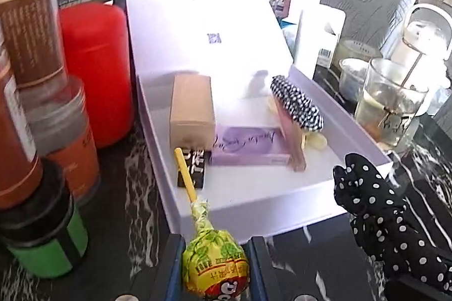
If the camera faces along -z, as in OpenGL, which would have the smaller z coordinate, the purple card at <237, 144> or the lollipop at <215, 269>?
The purple card

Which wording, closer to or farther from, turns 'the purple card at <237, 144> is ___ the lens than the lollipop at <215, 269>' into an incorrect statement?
Closer to

